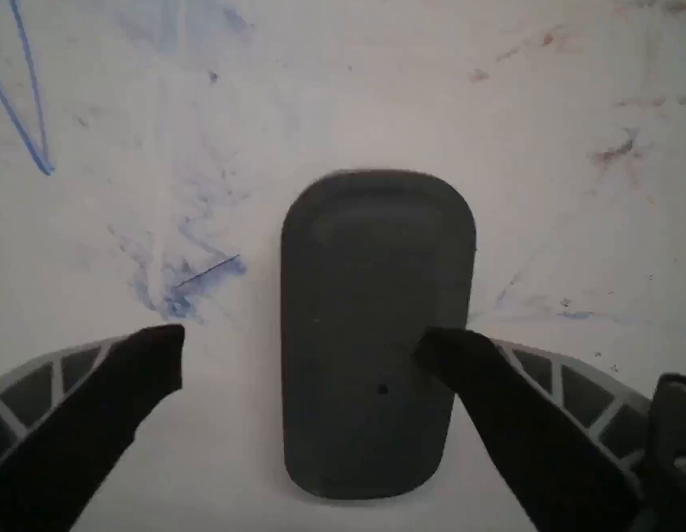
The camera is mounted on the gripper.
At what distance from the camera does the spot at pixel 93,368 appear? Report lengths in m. About 0.077m from the camera.
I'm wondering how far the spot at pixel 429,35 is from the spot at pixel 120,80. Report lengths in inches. Straight line: 4.0in.
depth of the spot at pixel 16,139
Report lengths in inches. Somewhere near 4.5in.
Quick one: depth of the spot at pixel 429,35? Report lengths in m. Approximately 0.114m.
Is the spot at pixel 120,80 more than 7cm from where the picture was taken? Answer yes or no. Yes
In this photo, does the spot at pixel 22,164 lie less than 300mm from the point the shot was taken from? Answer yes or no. Yes
